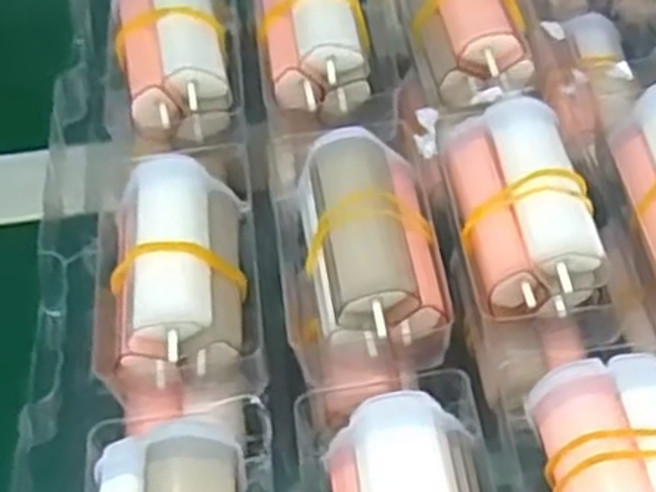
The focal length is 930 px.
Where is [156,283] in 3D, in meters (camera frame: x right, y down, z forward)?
(-0.046, 0.011, 0.256)

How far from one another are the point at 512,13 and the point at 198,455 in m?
0.19

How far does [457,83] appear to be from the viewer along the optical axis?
32.2 centimetres

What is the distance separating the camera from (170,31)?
0.32 meters

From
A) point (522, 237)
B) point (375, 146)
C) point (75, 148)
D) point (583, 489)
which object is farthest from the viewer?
point (75, 148)

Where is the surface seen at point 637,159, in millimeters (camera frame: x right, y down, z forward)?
(96, -27, 285)

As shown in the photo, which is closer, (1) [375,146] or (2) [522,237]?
(2) [522,237]

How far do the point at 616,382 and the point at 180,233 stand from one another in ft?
0.42

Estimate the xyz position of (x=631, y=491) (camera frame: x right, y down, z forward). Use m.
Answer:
(0.067, 0.054, 0.196)

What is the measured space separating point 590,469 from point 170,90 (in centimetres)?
18.5

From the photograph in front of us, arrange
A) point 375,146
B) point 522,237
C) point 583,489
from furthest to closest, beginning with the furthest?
1. point 375,146
2. point 522,237
3. point 583,489

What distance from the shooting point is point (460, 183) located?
281 millimetres

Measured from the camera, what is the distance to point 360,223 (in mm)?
261

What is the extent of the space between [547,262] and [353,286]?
0.05m

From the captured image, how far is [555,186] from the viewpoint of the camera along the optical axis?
26.1 cm

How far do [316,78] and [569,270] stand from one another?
11.3 cm

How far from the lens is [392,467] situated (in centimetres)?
21.3

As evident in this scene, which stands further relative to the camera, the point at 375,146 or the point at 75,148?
the point at 75,148

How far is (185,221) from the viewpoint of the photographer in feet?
0.89

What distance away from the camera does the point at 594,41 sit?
0.36 m

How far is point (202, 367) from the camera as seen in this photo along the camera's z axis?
10.19 inches
